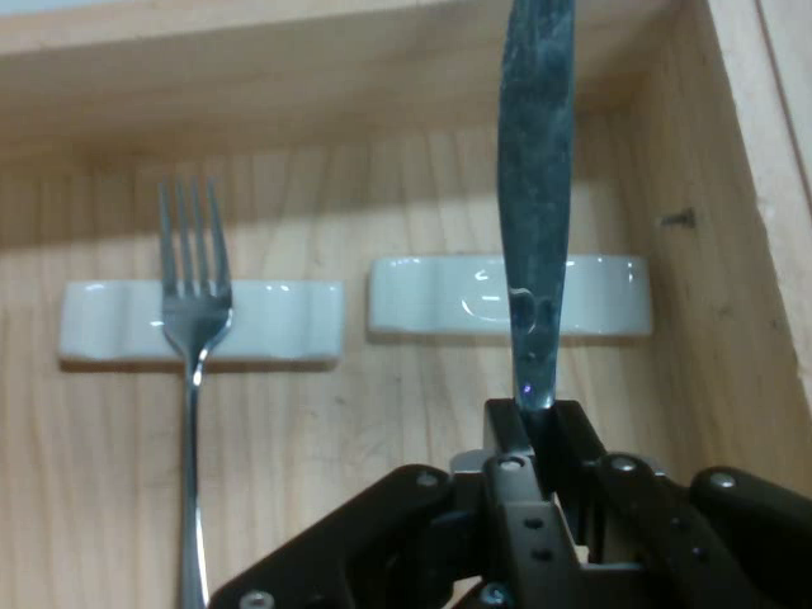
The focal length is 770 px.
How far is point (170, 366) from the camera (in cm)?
32.1
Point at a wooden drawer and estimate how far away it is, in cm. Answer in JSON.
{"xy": [339, 119], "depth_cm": 33.1}
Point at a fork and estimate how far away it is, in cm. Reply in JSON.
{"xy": [198, 310], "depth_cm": 31.5}
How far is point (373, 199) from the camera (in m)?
0.341
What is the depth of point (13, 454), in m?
0.314
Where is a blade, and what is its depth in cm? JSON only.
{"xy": [537, 62], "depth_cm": 16.8}
